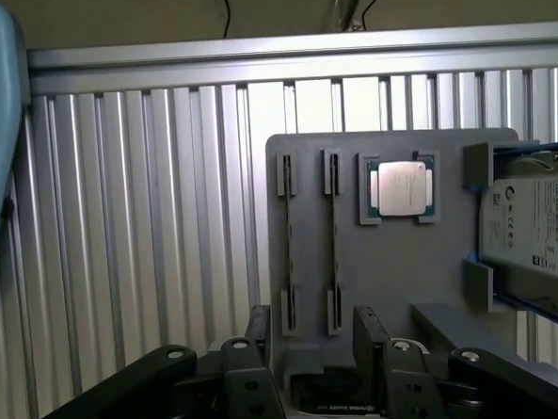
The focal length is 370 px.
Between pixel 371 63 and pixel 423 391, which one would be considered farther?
pixel 371 63

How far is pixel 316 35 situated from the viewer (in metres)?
0.306

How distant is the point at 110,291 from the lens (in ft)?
1.047

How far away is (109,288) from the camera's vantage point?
319 millimetres

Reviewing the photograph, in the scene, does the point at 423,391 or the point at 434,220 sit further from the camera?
the point at 434,220

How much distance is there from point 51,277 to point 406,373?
32.4 centimetres

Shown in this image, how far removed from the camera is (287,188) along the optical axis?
27.9 cm

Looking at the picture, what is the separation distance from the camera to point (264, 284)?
31.5 cm

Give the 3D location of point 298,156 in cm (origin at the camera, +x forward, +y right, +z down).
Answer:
(30.4, 1.6, -4.3)

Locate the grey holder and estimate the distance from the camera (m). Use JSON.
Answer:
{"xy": [396, 282], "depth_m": 0.307}

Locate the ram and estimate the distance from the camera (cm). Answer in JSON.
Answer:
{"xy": [332, 244], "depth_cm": 30.6}

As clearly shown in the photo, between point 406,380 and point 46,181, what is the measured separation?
33.0cm

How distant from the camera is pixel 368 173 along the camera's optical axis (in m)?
0.293

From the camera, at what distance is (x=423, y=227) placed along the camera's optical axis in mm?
304

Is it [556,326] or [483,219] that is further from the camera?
[556,326]

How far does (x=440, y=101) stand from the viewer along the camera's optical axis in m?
0.309

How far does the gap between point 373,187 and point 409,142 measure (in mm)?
51

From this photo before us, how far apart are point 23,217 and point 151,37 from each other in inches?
40.11

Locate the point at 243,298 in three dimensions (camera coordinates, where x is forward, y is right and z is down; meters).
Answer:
(0.317, -0.031, 0.076)
